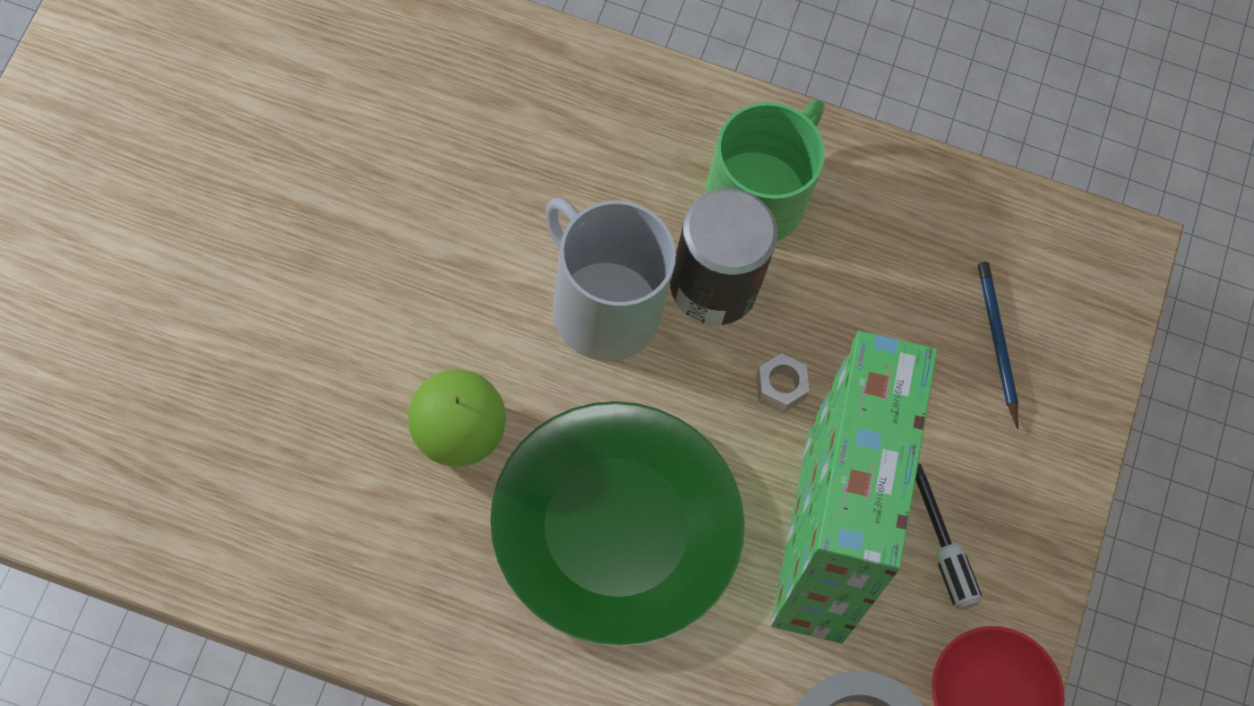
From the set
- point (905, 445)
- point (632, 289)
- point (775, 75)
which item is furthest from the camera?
point (775, 75)

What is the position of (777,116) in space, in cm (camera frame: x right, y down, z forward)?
(12.3, -19.4, 161.6)

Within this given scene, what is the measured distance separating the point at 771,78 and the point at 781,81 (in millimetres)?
14

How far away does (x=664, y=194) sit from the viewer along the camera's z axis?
1.657m

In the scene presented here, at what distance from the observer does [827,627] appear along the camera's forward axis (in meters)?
1.492

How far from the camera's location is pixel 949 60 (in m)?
2.645

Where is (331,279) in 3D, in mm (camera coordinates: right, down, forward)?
(-240, -60, 1603)

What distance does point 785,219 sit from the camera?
1612 millimetres

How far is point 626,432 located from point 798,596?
21.2 centimetres

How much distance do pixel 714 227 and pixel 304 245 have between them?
1.126 ft

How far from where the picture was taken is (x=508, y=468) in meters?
1.535

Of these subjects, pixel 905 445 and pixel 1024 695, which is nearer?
pixel 905 445

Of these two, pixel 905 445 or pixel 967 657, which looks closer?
pixel 905 445

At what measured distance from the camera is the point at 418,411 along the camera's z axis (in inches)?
59.22

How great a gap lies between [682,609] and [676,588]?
0.020 metres

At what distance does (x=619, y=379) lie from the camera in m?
1.591

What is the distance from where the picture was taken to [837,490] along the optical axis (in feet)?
4.412
